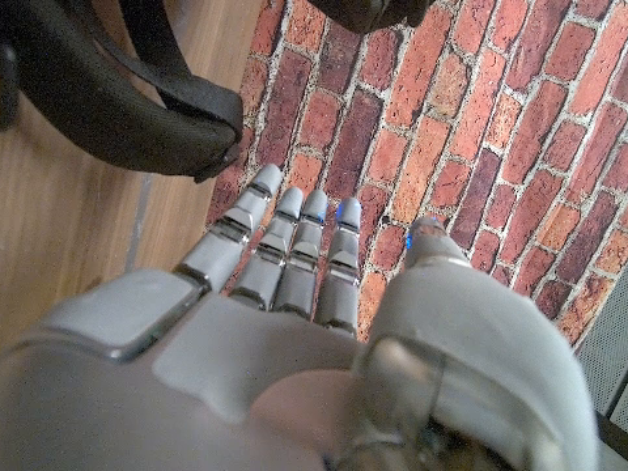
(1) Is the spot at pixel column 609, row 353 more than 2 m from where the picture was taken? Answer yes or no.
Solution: No
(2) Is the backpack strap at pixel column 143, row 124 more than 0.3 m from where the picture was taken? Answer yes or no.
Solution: No
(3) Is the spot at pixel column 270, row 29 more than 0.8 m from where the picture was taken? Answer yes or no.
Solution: No
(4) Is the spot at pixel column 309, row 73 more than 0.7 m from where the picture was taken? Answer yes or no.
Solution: No
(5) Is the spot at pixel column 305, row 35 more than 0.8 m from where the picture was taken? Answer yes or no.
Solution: No
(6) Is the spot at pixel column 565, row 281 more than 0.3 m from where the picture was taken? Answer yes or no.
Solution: Yes
